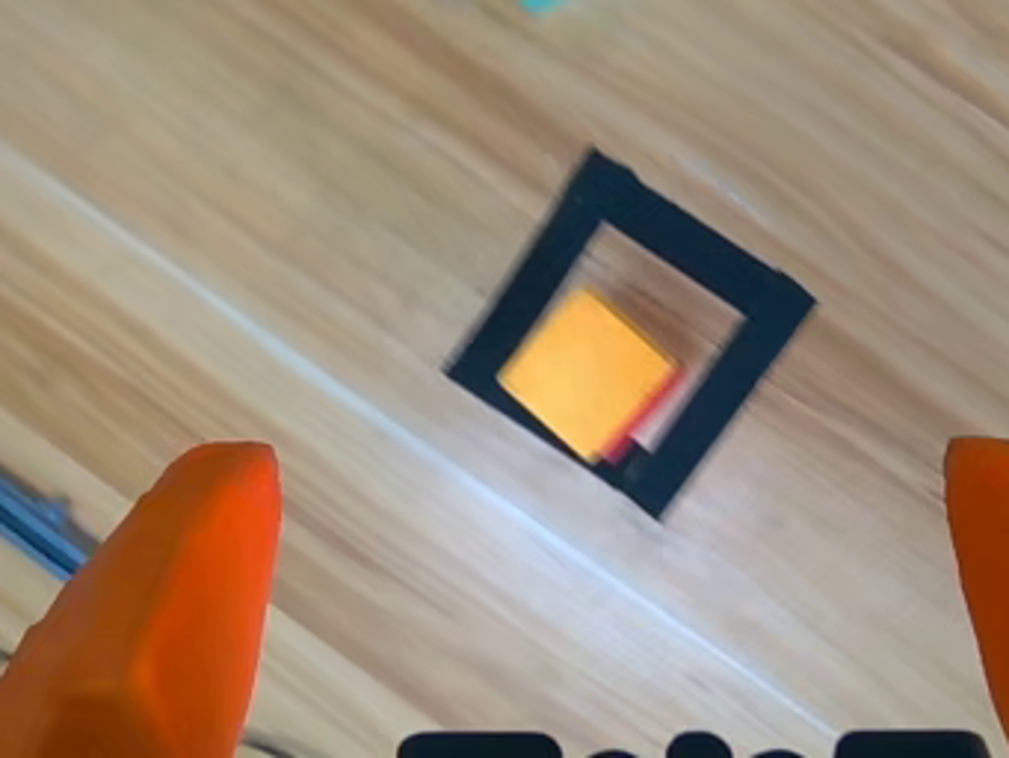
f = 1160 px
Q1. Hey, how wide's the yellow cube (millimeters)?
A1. roughly 44 mm

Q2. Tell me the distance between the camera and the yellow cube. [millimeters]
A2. roughly 362 mm

